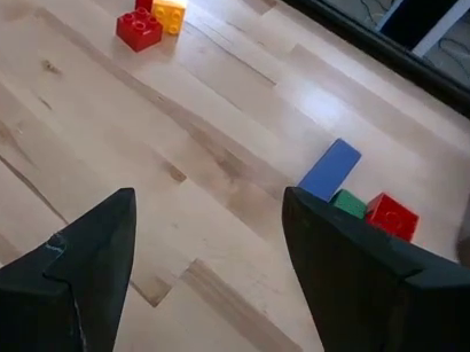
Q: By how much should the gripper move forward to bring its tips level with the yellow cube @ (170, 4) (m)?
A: 0.281 m
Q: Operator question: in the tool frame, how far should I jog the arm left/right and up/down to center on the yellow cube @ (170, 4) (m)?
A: left by 0.024 m, then up by 0.054 m
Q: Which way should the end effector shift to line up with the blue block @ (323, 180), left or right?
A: right
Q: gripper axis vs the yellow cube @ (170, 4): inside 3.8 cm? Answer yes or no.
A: no
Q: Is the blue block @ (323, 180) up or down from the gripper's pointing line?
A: down
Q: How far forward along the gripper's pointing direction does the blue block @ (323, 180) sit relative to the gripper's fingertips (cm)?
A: 16.9 cm
